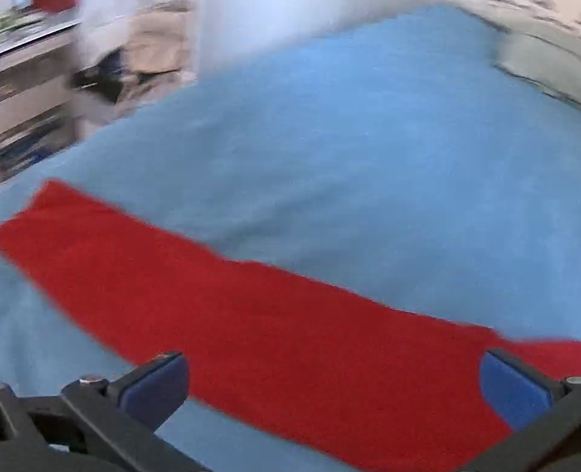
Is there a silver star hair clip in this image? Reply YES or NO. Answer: NO.
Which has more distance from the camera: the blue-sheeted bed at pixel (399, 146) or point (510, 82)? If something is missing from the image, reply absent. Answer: point (510, 82)
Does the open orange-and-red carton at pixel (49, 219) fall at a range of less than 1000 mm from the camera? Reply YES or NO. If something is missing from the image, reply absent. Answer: absent
